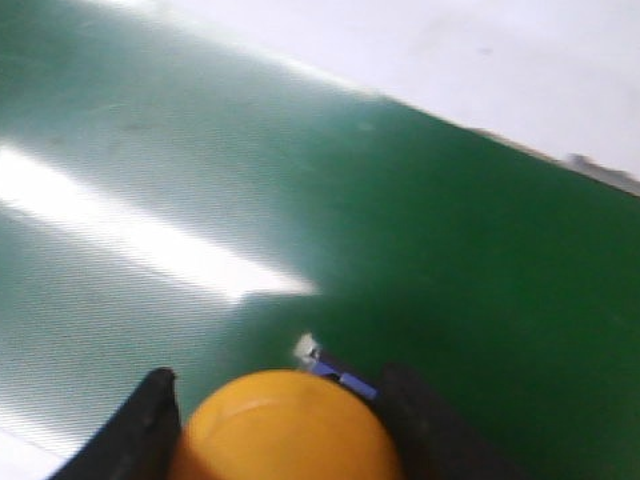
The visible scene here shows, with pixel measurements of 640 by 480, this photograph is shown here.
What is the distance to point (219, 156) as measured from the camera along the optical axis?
0.713 feet

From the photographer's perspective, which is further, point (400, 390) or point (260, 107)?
point (260, 107)

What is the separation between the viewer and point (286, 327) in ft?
0.700

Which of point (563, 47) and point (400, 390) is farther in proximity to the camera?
point (563, 47)

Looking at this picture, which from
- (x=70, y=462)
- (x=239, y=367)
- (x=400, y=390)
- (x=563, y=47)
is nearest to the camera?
(x=70, y=462)

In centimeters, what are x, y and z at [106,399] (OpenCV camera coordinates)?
(-6.9, 5.2, 20.9)

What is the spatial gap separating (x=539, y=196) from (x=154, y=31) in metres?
0.139

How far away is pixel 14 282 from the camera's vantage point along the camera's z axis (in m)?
0.212

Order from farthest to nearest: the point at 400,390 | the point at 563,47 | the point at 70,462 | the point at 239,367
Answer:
the point at 563,47
the point at 239,367
the point at 400,390
the point at 70,462

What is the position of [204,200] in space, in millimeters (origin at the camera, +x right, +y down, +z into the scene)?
(-38, -13, 216)

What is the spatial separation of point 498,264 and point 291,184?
72mm

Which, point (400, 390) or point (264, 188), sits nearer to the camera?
point (400, 390)

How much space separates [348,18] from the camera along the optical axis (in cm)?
29.9

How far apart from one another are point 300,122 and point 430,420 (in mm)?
143

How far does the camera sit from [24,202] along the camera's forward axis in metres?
0.214

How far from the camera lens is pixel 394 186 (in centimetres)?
21.9

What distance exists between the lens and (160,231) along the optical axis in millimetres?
214

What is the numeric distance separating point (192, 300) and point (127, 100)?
0.071 metres

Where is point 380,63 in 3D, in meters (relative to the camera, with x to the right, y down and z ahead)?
(0.027, -0.079, 0.297)

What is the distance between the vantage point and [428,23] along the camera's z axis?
0.300 m

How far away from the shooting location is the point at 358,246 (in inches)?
8.53

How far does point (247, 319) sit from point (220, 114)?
0.069 m

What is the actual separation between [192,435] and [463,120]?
23.1 cm
